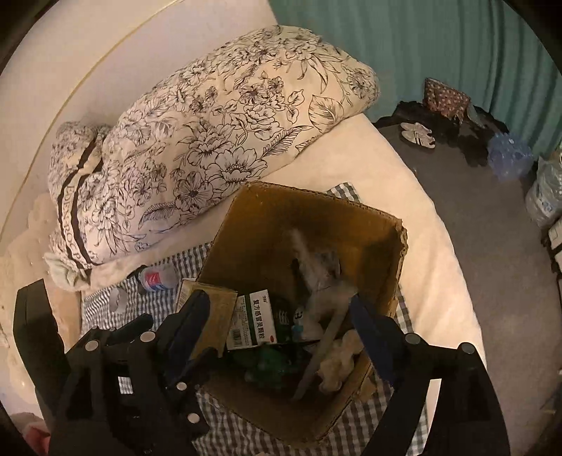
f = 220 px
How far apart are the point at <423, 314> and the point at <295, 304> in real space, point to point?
Approximately 7.1 inches.

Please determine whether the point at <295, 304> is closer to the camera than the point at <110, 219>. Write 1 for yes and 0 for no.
1

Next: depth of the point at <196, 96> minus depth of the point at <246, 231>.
Approximately 5.0 inches.

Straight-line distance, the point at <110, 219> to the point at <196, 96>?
Approximately 15.0 inches.

